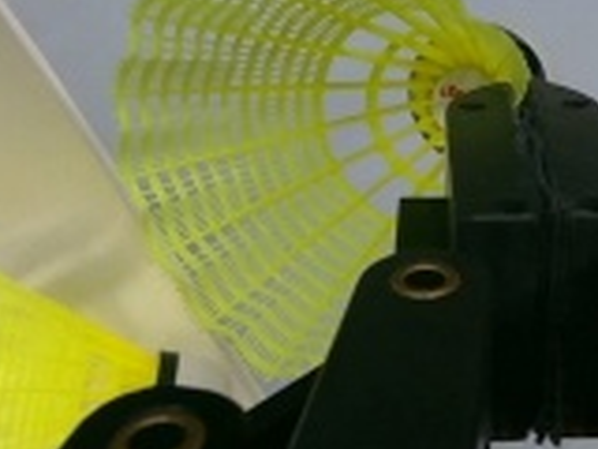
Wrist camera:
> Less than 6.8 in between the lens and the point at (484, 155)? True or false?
true
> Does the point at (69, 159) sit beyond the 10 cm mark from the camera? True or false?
true
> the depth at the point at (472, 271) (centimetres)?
7.9 cm
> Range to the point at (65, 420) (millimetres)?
266 mm
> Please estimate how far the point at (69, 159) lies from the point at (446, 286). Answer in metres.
0.218 m
